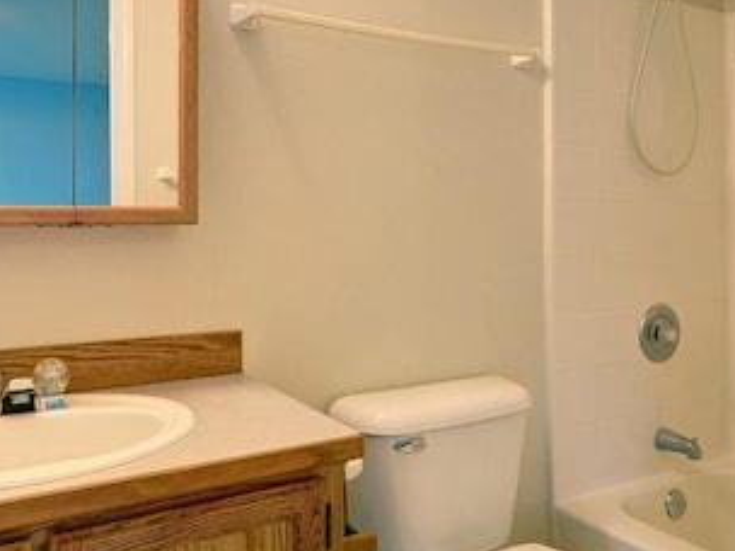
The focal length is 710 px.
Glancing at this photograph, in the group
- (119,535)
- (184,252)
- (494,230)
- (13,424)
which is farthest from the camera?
(494,230)

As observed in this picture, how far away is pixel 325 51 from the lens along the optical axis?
63.4 inches

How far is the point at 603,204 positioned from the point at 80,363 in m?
1.39

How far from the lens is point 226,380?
59.6 inches

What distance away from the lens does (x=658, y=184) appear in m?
2.09

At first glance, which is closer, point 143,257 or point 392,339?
point 143,257

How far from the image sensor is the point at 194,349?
152 centimetres

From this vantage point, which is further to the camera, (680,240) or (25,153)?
(680,240)

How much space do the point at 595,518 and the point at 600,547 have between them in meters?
0.07

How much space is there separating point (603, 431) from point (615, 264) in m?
0.49

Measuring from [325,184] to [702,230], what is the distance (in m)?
1.31

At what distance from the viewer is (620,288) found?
2022 mm

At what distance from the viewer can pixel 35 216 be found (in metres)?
1.36

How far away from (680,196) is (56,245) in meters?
1.74

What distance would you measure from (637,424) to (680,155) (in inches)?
33.4

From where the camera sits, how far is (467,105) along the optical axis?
1790 millimetres

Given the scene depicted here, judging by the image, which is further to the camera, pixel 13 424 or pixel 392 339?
pixel 392 339

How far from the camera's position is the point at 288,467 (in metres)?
1.10

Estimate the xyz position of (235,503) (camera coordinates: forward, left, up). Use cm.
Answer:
(108, 18, -32)

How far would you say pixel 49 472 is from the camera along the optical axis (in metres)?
1.00

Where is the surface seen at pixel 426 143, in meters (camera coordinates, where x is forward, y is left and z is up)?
(1.75, -0.16, 0.33)

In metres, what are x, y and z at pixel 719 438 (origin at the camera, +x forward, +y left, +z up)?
(2.24, -1.17, -0.54)

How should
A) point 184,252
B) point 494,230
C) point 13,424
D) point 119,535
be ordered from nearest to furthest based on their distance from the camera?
point 119,535
point 13,424
point 184,252
point 494,230
